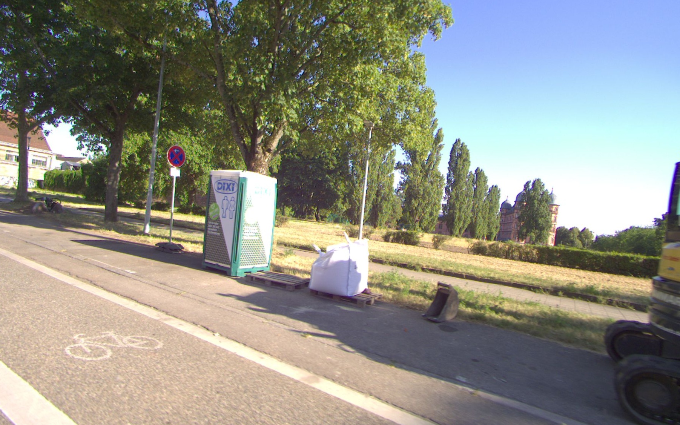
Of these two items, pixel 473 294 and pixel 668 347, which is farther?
pixel 473 294

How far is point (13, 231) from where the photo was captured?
11660mm

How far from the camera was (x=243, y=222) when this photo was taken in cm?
816

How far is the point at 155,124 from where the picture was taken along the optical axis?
13734mm

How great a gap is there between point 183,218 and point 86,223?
8516 mm

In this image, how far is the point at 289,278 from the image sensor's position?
7.92 meters

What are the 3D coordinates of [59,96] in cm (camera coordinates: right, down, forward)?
(-1166, -463, 1561)

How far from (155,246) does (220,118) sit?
14.4 feet

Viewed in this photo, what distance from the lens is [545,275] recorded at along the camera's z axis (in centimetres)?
1233

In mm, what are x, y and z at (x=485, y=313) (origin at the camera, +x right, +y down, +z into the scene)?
(2698, 1804, 6846)

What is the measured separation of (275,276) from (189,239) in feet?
21.0

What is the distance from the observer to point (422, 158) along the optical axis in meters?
13.9

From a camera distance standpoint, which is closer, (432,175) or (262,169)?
(262,169)

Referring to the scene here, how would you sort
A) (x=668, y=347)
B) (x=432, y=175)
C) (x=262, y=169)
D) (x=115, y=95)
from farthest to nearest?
1. (x=432, y=175)
2. (x=115, y=95)
3. (x=262, y=169)
4. (x=668, y=347)

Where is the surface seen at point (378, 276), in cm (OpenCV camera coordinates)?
(93, 151, 904)

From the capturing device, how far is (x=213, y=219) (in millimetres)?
8539

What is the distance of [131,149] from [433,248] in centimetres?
2189

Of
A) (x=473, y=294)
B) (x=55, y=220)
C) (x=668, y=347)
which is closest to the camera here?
(x=668, y=347)

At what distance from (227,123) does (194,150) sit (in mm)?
21789

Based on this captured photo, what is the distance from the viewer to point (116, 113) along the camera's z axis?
15.8 m

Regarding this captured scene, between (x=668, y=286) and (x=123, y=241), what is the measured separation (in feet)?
43.9

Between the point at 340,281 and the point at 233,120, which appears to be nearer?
the point at 340,281

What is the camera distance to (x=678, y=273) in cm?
390
